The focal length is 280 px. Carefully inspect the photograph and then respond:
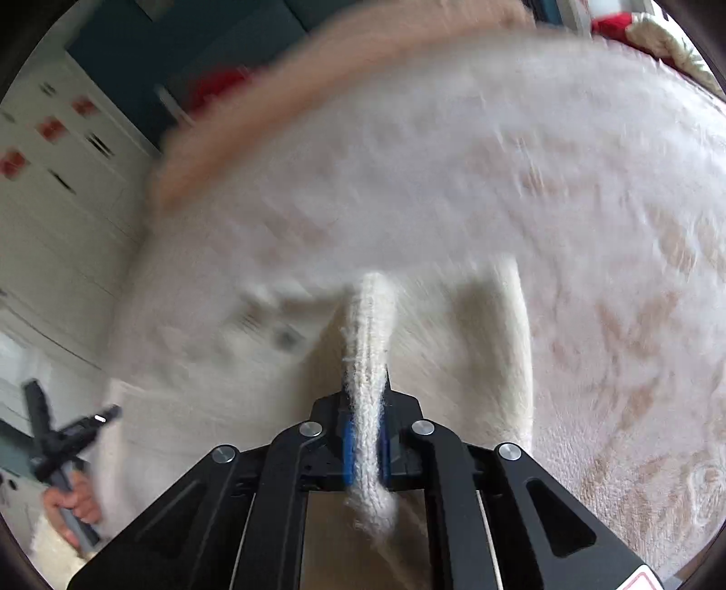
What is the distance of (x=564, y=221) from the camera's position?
0.14 meters

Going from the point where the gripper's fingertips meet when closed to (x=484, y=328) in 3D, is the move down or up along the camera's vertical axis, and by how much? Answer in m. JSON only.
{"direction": "up", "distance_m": 0.025}

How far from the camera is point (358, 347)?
11.5 centimetres

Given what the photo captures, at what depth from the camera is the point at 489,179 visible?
7.71 inches

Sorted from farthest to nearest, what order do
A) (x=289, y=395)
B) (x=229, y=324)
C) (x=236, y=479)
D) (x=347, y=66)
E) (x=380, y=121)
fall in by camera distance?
(x=347, y=66), (x=380, y=121), (x=229, y=324), (x=289, y=395), (x=236, y=479)

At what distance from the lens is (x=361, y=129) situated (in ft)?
1.17

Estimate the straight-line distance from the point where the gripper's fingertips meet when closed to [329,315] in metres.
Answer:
0.07

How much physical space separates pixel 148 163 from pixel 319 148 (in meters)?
1.91

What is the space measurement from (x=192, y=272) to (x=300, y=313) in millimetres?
282

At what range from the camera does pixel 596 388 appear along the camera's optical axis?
9.3 cm

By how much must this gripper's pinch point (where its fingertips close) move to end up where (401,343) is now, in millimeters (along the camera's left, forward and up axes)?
(-17, 11, 17)

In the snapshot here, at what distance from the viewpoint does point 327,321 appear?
0.19 metres

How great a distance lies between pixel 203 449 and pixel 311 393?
0.407ft

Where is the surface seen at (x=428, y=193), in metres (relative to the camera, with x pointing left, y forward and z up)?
(-0.053, 0.217, 0.093)

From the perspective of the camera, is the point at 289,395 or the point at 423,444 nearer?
the point at 423,444

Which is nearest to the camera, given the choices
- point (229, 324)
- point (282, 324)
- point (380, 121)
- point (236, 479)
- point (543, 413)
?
point (236, 479)

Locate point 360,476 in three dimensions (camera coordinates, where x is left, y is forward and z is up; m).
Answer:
(0.001, 0.074, -0.053)

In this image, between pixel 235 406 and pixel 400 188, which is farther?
pixel 400 188

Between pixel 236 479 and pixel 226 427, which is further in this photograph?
pixel 226 427

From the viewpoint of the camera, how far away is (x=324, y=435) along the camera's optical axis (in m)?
0.08

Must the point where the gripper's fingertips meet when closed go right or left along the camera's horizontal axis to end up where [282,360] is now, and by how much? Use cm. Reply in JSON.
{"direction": "left", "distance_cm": 6.0}

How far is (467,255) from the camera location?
0.553 feet

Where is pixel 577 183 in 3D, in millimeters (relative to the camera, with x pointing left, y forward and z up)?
(-164, 154, 94)

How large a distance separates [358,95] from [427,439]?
0.65 metres

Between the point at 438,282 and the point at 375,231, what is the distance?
0.295ft

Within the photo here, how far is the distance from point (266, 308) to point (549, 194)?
242mm

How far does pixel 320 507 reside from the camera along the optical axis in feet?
0.41
